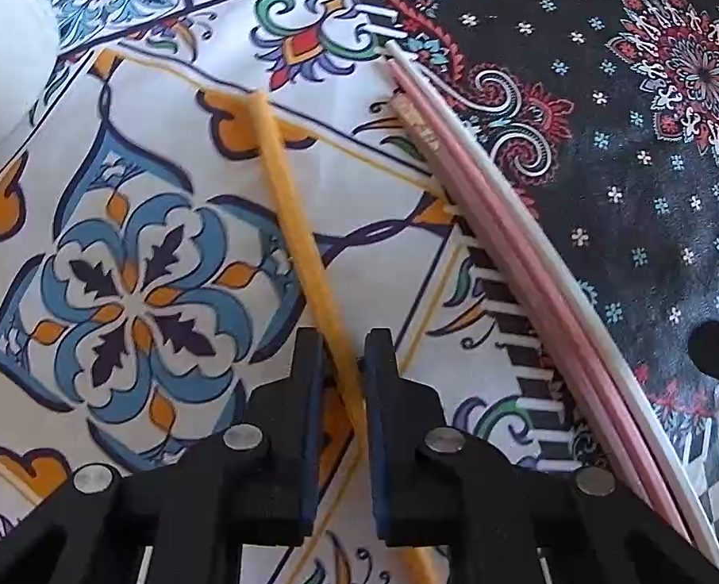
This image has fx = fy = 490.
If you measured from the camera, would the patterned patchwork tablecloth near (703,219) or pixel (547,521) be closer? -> pixel (547,521)
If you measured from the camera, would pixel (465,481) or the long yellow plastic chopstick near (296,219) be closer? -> pixel (465,481)
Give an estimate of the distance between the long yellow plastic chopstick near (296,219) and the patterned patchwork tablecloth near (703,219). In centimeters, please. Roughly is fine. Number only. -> 15
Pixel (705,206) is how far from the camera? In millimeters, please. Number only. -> 149
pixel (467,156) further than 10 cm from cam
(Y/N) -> Y
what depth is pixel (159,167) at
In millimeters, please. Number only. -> 138
